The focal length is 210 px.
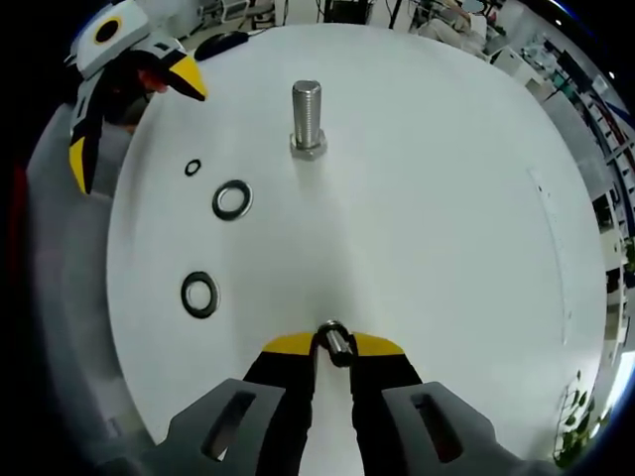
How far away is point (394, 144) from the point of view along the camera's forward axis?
7.01 inches

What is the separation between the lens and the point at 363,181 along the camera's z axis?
0.17 meters

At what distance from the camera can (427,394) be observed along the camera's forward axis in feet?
0.16

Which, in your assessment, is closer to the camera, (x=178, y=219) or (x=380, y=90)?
(x=178, y=219)

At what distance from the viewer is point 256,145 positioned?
6.66 inches

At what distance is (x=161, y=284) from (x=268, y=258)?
10.0 centimetres

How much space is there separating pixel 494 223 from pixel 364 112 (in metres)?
0.18

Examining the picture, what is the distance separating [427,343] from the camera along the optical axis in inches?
5.33

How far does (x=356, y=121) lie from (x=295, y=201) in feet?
0.35

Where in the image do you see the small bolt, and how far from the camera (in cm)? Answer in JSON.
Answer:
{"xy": [334, 342], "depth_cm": 12.4}

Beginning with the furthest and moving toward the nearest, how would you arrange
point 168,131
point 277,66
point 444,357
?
point 277,66
point 168,131
point 444,357

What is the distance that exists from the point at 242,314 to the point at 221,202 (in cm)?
8.9

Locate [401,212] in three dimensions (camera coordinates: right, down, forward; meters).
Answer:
(0.061, -0.024, 0.160)

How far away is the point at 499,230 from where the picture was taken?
16.4 cm

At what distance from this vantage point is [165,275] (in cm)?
13.6

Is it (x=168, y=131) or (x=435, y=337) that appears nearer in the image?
(x=435, y=337)

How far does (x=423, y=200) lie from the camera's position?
165 mm

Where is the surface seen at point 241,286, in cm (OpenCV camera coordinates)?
(-6.0, 3.1, 13.9)
